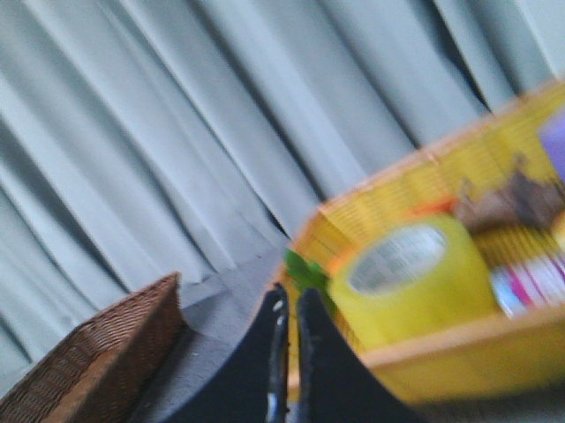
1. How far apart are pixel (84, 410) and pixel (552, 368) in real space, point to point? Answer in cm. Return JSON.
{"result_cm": 39.7}
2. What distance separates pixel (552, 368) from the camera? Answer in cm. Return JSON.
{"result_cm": 21.8}
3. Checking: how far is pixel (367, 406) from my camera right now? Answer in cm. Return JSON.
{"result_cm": 6.5}
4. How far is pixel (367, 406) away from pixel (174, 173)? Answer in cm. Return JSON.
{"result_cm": 64.6}
